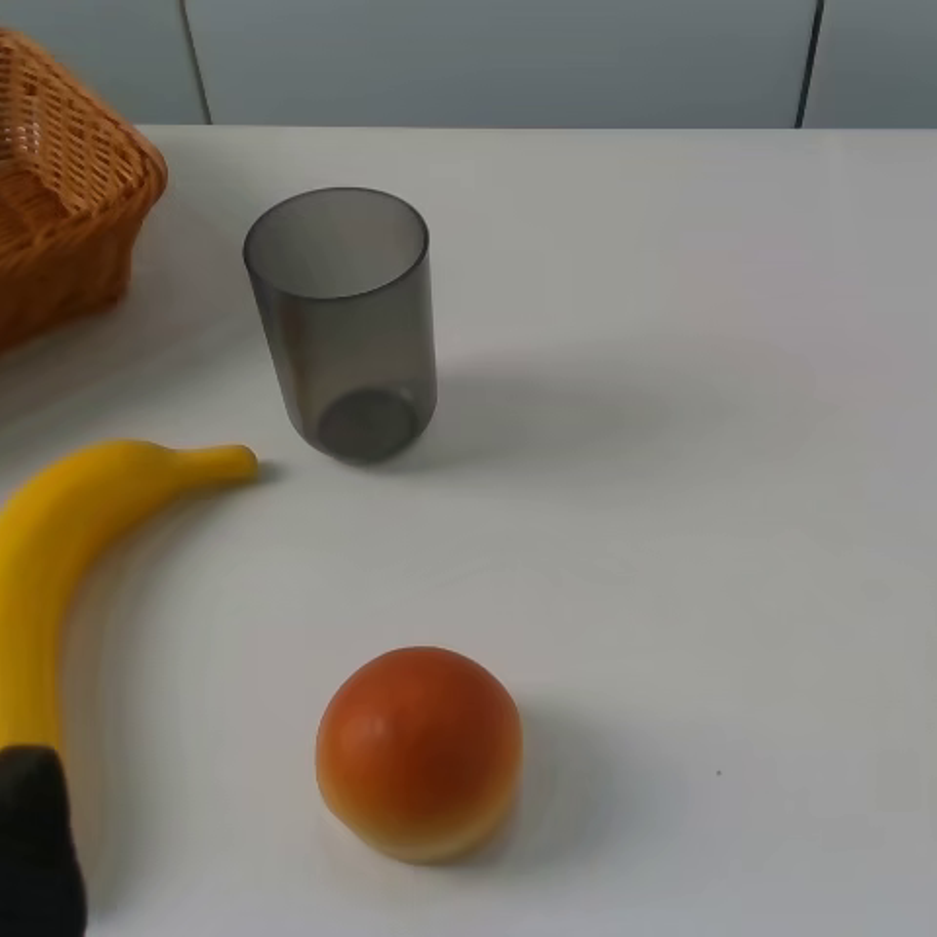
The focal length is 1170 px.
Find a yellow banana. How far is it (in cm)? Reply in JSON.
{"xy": [32, 567], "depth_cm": 41.0}
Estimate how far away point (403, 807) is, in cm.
34.8
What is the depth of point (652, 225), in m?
0.604
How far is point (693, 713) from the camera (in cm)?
41.5
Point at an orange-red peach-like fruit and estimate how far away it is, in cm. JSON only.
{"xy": [418, 752], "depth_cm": 34.6}
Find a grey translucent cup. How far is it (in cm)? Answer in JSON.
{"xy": [340, 325], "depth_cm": 43.7}
